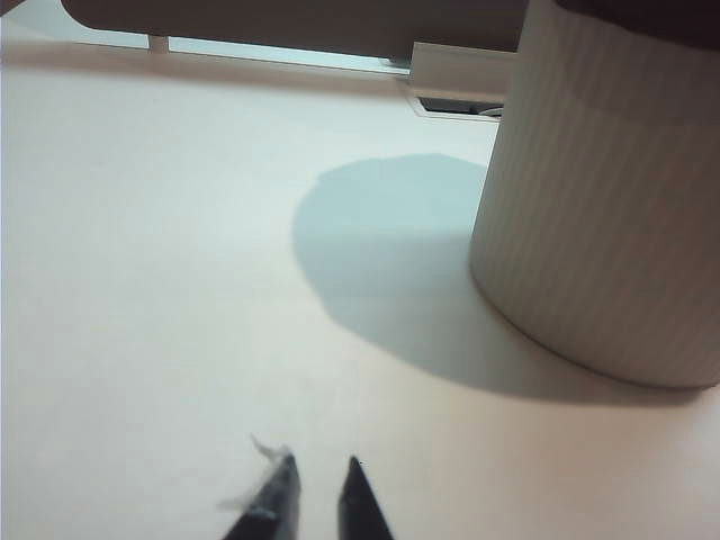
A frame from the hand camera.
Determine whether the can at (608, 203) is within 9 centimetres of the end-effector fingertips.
nope
